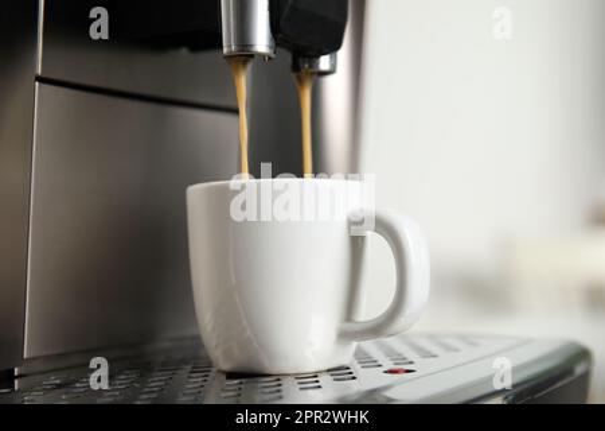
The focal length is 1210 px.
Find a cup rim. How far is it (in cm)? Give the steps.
Location: (266, 179)
Edges: (187, 187), (359, 179)
Size in pixels = √((359 − 187)² + (187 − 179)²) = 172 px
Actual size ≈ 7.8 cm
Distance = focal length × actual size ÷ size in pixels = 1210 × 7.8 ÷ 172 = 54.9 cm
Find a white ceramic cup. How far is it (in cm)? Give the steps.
Location: (292, 274)
Edges: (192, 266), (426, 282)
Size in pixels = √((426 − 192)² + (282 − 266)²) = 235 px
Actual size ≈ 10.6 cm
Distance = focal length × actual size ÷ size in pixels = 1210 × 10.6 ÷ 235 = 54.6 cm
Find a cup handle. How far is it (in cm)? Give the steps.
Location: (405, 279)
Edges: (383, 336), (412, 220)
Size in pixels = √((412 − 383)² + (336 − 220)²) = 120 px
Actual size ≈ 5.4 cm
Distance = focal length × actual size ÷ size in pixels = 1210 × 5.4 ÷ 120 = 54.5 cm
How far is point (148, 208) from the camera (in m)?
0.636
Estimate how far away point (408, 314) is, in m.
0.547
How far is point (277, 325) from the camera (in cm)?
54.4
